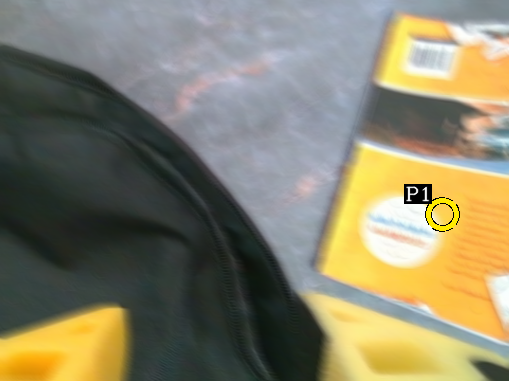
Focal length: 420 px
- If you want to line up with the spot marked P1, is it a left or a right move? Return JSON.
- {"value": "right"}
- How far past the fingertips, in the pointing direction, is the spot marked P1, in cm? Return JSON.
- {"value_cm": 17.7}
